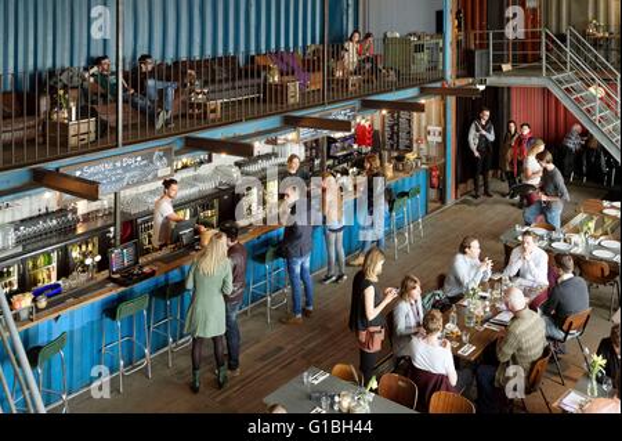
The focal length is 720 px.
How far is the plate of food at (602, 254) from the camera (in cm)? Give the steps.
Opposite edges: (592, 253), (615, 254)
True span: about 27.1 cm
Span in pixels = sqrt((615 - 592)^2 + (254 - 253)^2) = 23 px
Depth = focal length * true span / span in pixels = 720 * 27.1 / 23 = 848.3 cm
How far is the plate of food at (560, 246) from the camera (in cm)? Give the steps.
Opposite edges: (551, 243), (570, 249)
True span: about 24.9 cm
Span in pixels = sqrt((570 - 551)^2 + (249 - 243)^2) = 20 px
Depth = focal length * true span / span in pixels = 720 * 24.9 / 20 = 896.4 cm
